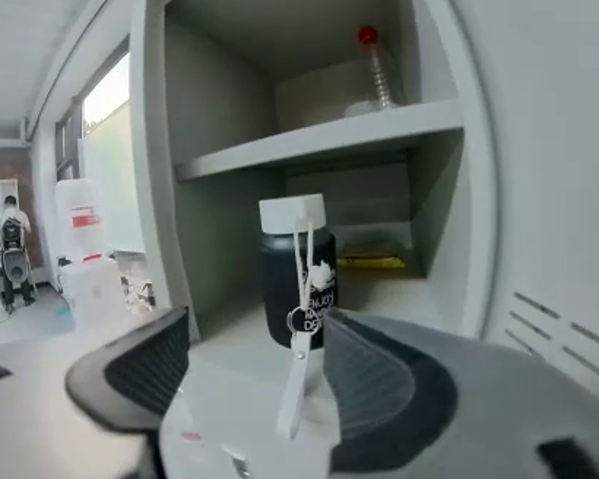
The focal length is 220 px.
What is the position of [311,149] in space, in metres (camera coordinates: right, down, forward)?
(0.012, -0.074, 0.174)

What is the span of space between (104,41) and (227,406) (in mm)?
2410

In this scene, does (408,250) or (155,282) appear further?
(408,250)

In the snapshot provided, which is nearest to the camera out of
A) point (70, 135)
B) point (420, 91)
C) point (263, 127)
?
point (420, 91)

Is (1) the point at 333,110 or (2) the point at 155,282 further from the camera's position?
(1) the point at 333,110

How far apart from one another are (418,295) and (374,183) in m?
0.281

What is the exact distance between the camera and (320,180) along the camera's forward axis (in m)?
0.536

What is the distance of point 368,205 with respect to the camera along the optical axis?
51.6 cm

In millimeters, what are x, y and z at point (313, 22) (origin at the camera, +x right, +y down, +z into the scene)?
(41, -343, 258)

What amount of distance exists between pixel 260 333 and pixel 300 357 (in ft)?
0.287

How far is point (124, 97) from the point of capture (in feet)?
3.768

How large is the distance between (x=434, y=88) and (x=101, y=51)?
247.6 centimetres

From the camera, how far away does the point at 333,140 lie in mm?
166

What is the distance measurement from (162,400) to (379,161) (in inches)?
20.59

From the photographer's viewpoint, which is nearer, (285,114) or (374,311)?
(374,311)

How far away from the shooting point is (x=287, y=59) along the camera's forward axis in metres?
0.364

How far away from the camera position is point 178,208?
0.727 ft

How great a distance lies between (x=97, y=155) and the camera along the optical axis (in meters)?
1.439

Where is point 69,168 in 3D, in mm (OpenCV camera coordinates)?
(-2908, -821, 1766)

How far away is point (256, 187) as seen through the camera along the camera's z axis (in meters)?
0.384

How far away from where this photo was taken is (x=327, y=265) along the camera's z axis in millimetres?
193

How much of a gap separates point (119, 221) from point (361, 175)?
6.336 ft

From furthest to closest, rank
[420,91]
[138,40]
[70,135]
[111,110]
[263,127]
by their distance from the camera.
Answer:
[70,135] > [111,110] > [263,127] > [420,91] > [138,40]
